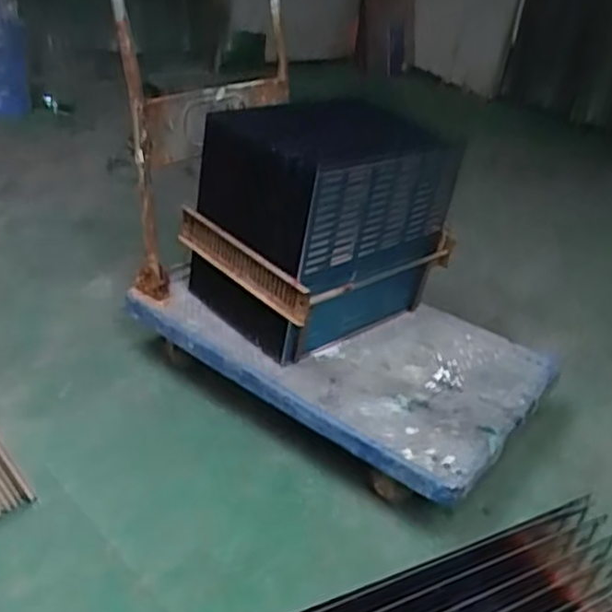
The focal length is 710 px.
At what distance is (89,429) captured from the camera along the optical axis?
1.453 meters

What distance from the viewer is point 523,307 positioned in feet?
6.757

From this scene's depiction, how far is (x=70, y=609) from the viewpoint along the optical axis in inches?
44.50

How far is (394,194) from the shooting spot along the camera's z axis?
1.429 meters

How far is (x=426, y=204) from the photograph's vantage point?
1517 millimetres

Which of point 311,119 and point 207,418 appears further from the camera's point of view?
point 207,418

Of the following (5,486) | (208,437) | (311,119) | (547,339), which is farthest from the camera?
(547,339)

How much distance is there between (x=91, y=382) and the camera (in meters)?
1.516

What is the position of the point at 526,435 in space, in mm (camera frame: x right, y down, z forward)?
(527, 309, 1681)

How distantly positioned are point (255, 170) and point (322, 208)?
0.515ft

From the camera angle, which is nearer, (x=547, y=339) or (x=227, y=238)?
(x=227, y=238)

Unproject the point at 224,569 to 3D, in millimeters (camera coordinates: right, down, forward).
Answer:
(-143, 463, 1241)

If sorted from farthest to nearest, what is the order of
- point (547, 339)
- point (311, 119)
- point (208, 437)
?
point (547, 339) → point (208, 437) → point (311, 119)

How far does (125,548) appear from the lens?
1.234 m

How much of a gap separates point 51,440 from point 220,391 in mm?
353

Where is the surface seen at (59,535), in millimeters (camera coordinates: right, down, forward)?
(-425, 396, 1221)

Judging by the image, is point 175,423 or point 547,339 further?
point 547,339

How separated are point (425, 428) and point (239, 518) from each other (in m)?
0.408

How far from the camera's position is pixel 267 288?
1.416 meters

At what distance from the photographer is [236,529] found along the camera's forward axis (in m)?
1.395

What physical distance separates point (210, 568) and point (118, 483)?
27.3 cm

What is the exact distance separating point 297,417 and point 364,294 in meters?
0.325

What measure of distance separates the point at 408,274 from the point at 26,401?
872 millimetres
